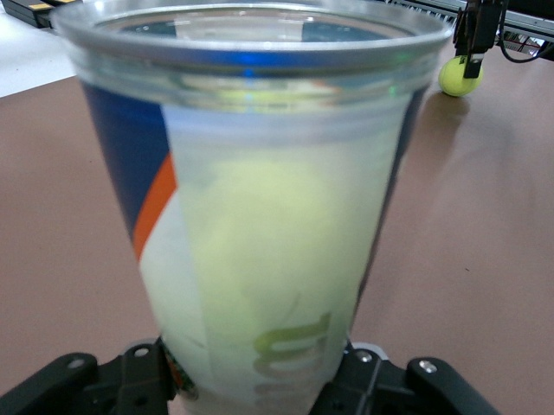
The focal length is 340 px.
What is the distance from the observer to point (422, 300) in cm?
27.5

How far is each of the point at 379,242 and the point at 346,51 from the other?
27.0 cm

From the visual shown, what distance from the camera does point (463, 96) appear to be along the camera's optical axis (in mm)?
607

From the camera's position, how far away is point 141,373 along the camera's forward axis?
0.336ft

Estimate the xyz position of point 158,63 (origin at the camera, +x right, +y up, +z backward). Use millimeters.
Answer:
(-23, 28, -64)

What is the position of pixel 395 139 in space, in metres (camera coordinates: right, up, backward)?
(0.030, 0.019, -0.087)

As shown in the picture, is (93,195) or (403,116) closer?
(403,116)

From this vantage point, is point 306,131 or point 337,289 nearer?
point 306,131

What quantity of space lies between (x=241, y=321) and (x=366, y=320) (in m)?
0.186

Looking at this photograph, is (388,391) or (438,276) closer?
(388,391)

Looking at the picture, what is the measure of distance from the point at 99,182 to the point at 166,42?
0.304m

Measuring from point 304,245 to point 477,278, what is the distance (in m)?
0.279

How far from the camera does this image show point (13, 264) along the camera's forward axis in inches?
9.84

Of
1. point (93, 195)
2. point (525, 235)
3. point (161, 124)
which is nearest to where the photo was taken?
point (161, 124)

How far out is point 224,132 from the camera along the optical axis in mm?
70

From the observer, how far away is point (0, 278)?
0.792ft

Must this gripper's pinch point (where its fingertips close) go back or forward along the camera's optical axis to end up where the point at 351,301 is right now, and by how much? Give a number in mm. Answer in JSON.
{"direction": "back", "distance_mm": 48}

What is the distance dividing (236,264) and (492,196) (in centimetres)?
40.5

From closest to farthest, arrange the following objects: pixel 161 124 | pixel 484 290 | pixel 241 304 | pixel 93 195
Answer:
pixel 161 124 < pixel 241 304 < pixel 484 290 < pixel 93 195

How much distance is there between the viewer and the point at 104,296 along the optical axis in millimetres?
242

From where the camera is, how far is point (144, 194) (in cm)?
8.2

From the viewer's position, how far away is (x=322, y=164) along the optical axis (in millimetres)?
76

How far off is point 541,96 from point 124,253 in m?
0.796

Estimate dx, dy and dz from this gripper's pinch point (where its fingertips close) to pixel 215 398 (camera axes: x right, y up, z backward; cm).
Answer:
(-1.2, -0.3, 4.8)

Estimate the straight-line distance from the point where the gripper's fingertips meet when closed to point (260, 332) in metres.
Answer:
0.072

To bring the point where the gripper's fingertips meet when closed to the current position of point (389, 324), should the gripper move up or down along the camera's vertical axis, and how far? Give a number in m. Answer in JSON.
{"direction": "down", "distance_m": 0.025}

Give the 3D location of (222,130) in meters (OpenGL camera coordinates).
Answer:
(-0.012, 0.017, -0.069)
